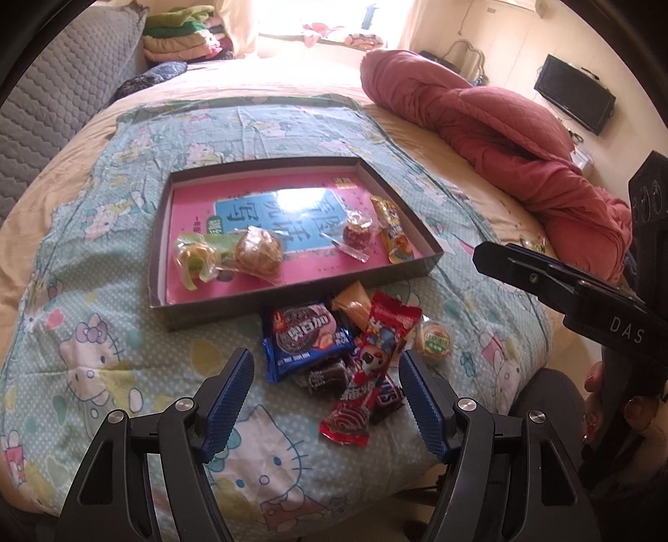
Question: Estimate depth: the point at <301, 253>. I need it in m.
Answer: approx. 0.270m

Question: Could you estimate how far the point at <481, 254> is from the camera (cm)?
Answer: approx. 12.5cm

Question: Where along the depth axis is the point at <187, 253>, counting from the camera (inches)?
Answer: approx. 8.0in

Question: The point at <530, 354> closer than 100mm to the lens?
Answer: no

